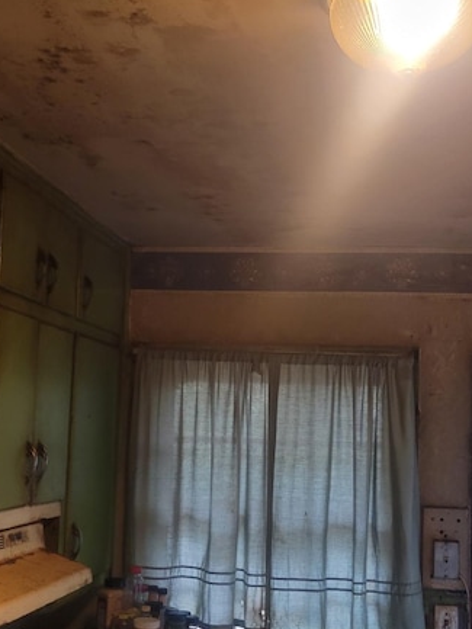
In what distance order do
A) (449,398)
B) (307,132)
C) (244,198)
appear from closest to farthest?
1. (307,132)
2. (244,198)
3. (449,398)

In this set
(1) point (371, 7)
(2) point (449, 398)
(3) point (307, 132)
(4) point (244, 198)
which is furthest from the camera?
(2) point (449, 398)

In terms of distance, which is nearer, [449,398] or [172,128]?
[172,128]

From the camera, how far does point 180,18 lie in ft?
4.87

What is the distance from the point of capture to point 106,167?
7.62 ft

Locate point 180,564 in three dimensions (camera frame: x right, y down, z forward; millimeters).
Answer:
(-199, 901, 3027)

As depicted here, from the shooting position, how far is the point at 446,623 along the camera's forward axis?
292cm

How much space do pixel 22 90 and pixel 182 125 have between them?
36 centimetres

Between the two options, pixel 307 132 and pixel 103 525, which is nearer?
pixel 307 132

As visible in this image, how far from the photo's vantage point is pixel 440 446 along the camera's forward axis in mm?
3020

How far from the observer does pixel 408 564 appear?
2890 mm

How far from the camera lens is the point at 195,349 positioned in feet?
10.3

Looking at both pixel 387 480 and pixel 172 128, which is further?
pixel 387 480

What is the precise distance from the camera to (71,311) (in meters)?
2.71

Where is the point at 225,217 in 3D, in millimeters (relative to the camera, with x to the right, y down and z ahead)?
(-32, -315, 2806)

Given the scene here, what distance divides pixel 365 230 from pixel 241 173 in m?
0.73

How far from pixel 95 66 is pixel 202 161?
0.59 m

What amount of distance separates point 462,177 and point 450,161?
0.47 ft

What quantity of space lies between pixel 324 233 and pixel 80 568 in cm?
139

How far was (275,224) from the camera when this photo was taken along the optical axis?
2.88 metres

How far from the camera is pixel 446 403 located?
3.03m

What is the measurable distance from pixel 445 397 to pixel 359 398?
1.04 ft

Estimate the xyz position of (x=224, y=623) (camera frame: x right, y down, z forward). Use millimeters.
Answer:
(-41, 1099, 2965)
